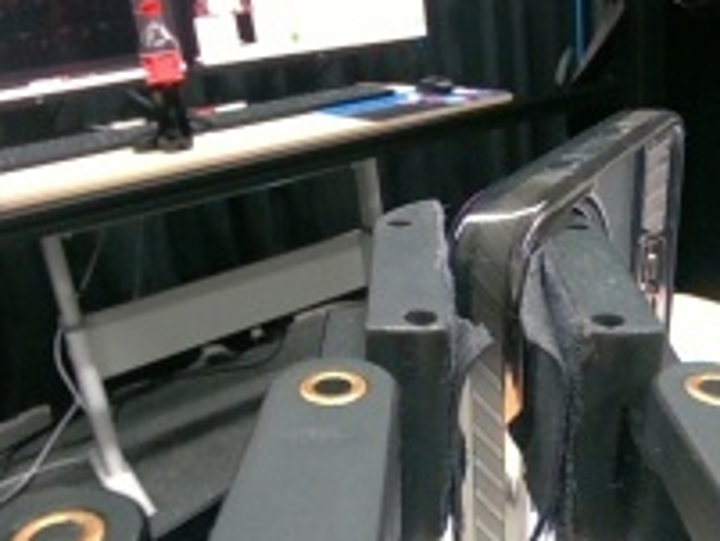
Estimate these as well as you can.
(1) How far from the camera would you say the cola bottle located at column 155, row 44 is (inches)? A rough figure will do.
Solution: It's about 52 in away.
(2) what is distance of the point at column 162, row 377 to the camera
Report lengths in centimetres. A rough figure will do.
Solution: It's roughly 222 cm from the lens.
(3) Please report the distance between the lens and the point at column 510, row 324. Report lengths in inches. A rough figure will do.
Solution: That's 4 in.
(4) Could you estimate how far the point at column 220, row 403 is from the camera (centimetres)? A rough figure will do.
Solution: The camera is 205 cm from the point at column 220, row 403.
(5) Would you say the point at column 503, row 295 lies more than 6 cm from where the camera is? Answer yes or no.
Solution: Yes
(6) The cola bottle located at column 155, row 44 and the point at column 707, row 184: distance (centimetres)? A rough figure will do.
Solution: Approximately 107 cm.
